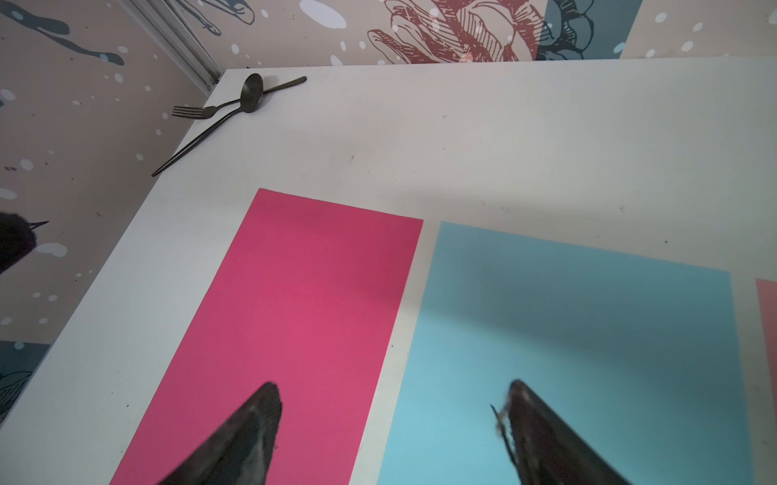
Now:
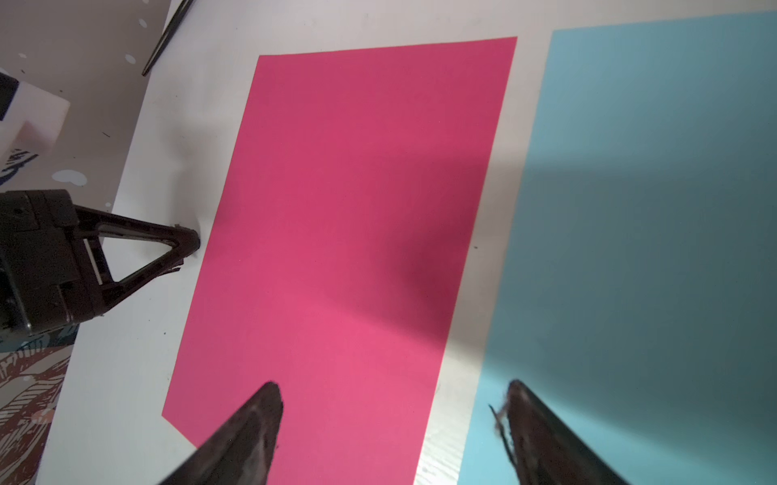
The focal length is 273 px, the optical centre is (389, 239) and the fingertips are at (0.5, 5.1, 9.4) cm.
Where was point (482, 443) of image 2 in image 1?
[401, 463]
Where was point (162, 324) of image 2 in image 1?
[126, 397]
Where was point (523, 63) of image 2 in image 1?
[426, 236]
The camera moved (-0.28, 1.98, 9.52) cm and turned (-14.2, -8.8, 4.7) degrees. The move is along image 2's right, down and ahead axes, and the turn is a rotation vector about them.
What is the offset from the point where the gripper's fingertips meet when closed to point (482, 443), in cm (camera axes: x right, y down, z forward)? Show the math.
Match in image 1: (401, 463)
Lens distortion: small, but non-square pixels can throw off triangulation
Depth ≈ 13.1 cm
Right of the camera ≈ 4.5 cm
Down from the camera ≈ 9.2 cm
Offset = (right, down, depth) − fingertips = (4.5, 9.2, 13.1) − (0.5, 5.1, 9.4) = (4.0, 4.1, 3.7) cm
Between the fingers? no
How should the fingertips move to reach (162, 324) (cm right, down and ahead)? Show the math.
Match in image 1: (126, 397)
Lens distortion: small
Corrected for the turn = (126, 397) rotated by (14.2, 8.8, -4.7) degrees = (225, 319)
Parallax in x = 225 − 162 = 63 px
Pixels from centre = 225 − 389 = -164 px
Depth = (focal length × move right − pixels from centre × move ahead) / parallax = (273 × (-0.28) − (-164) × 9.52) / 63 = (-76.44 − (-1561.28)) / 63 = 1484.84 / 63 = 23.6 cm
Right of the camera ≈ -19.7 cm
Down from the camera ≈ 6.9 cm
Offset = (right, down, depth) − fingertips = (-19.7, 6.9, 23.6) − (0.5, 5.1, 9.4) = (-20.2, 1.8, 14.2) cm
Between the fingers? no
